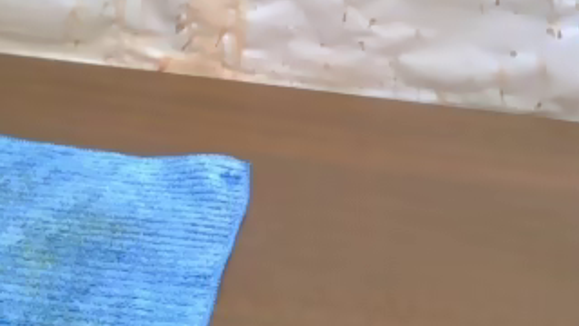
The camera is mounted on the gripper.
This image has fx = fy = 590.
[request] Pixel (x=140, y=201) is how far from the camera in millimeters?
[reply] I'd estimate 416 mm.
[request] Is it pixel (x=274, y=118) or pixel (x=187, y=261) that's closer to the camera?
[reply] Pixel (x=187, y=261) is closer to the camera.
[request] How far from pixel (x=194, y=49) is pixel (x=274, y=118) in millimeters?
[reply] Around 133 mm.
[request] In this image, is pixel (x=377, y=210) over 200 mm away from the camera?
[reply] yes
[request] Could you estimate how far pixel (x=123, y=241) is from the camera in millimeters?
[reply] Looks like 377 mm.
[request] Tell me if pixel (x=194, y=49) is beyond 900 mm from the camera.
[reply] no
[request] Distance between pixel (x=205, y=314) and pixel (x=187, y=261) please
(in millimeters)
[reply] Approximately 46 mm.
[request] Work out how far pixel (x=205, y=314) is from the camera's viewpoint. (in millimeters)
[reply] It's about 331 mm away.
